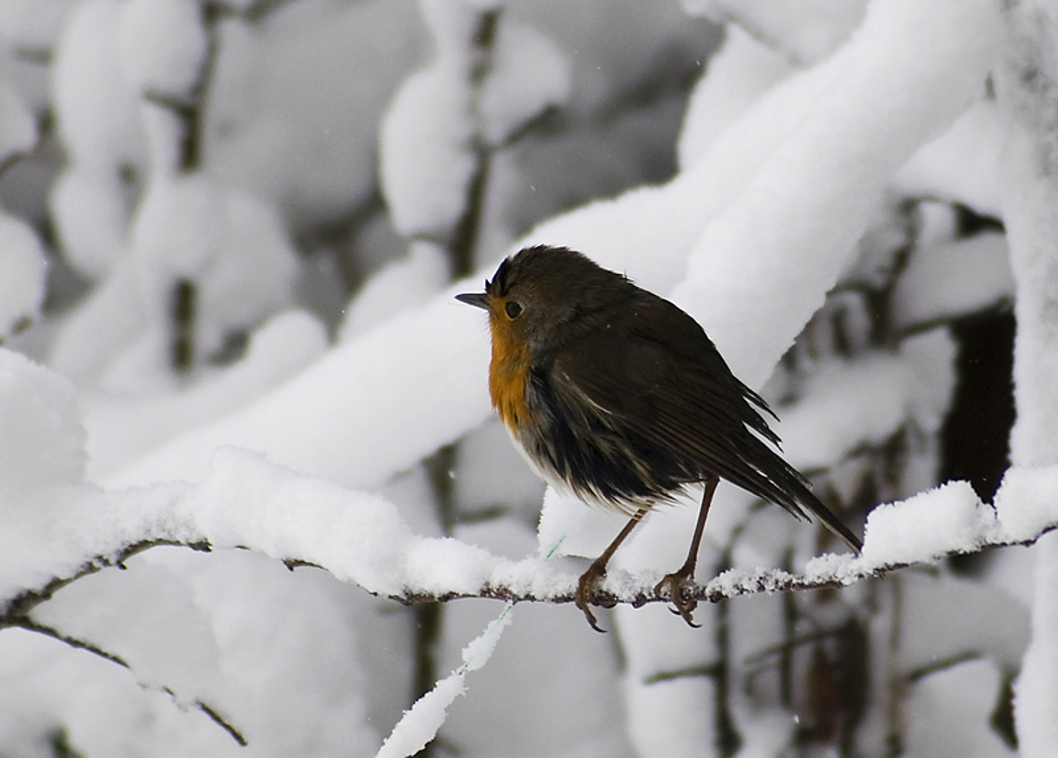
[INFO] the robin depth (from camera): 0.410 meters
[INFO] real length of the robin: 0.127 meters
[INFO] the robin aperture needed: 0.060 meters
